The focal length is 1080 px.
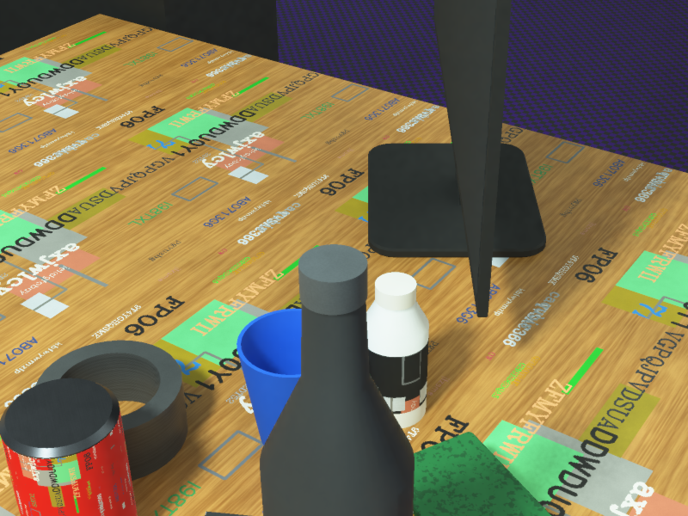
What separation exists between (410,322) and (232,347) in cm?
19.4

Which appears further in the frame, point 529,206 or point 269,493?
point 529,206

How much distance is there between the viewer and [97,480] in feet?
2.204

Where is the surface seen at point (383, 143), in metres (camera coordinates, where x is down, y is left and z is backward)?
(-0.129, -0.045, -1.220)

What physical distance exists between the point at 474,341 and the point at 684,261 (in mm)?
241

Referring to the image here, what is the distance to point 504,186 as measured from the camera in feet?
3.654

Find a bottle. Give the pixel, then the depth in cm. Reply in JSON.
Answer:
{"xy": [399, 347], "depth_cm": 77.9}

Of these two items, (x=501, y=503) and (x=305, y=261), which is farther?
(x=501, y=503)

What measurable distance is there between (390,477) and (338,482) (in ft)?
0.087

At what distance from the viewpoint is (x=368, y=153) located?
1.182 metres

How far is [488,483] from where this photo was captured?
2.362 ft

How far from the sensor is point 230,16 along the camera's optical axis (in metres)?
1.659

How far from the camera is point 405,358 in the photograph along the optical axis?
2.579 feet

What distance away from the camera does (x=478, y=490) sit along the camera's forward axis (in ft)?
2.345

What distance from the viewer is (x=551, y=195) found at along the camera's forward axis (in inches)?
43.94

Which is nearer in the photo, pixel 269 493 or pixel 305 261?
pixel 305 261

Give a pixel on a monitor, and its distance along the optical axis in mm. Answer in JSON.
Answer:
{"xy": [426, 171], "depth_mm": 1142}

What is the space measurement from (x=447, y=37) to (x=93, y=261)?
1.363 feet

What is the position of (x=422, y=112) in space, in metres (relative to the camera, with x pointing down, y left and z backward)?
(-0.173, -0.093, -1.286)
